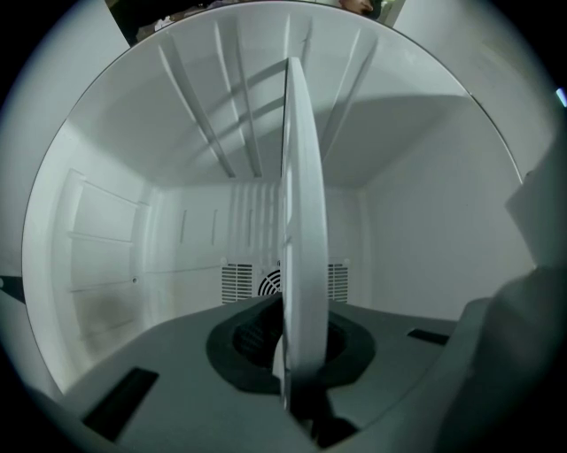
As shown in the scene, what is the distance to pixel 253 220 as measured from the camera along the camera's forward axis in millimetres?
191

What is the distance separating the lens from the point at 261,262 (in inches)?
7.17

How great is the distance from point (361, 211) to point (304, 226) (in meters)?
0.19

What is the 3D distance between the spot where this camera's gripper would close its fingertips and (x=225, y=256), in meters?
0.12

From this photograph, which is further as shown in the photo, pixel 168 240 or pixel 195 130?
pixel 168 240

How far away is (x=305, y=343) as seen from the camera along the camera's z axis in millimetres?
46

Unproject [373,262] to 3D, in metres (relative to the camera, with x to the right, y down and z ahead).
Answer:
(0.138, 0.054, 0.180)

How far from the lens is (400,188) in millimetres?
131

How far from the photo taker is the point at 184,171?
0.16 meters

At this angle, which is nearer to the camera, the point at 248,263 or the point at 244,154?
the point at 244,154

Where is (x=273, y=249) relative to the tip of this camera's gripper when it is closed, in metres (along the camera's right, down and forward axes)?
(-0.023, -0.022, 0.076)

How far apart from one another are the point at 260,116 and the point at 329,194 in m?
0.15

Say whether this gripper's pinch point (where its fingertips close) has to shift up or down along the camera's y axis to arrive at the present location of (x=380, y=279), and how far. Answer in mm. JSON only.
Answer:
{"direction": "down", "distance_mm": 23}

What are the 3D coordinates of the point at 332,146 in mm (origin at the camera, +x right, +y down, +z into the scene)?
(53, -89, 129)

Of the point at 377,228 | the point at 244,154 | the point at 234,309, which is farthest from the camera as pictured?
the point at 377,228

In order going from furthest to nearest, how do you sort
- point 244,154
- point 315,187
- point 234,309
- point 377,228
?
1. point 377,228
2. point 244,154
3. point 234,309
4. point 315,187

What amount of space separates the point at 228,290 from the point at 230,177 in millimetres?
167

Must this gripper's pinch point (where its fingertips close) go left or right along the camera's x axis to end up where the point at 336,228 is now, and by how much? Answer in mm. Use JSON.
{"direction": "right", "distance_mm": 71}

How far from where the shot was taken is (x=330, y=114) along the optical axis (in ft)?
0.30

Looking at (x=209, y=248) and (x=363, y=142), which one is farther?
(x=209, y=248)

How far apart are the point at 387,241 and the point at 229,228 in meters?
0.23

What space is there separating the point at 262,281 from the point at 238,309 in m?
0.10

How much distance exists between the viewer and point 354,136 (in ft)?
0.37

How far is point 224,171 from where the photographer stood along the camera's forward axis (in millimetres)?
171

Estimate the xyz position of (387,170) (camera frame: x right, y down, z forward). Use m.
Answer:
(0.142, -0.078, 0.149)

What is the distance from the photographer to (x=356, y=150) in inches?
5.14

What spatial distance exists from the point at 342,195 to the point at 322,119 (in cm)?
13.1
